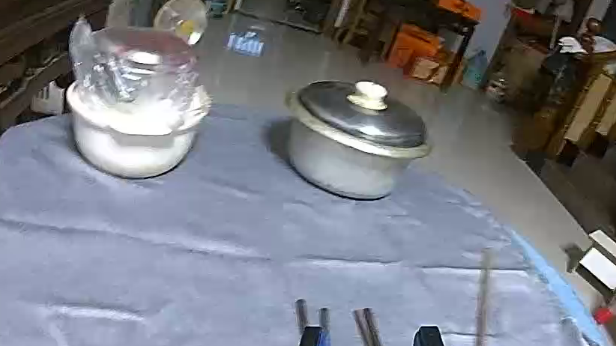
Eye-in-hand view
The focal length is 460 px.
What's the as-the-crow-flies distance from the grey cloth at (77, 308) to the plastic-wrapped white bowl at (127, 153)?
Approximately 20.5 centimeters.

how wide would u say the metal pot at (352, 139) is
Approximately 19.2 centimeters.

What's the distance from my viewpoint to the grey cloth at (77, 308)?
Approximately 32.8 centimeters.

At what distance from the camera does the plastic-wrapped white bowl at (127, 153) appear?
Approximately 46.4 centimeters.

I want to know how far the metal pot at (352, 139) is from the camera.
Approximately 57.0 centimeters.

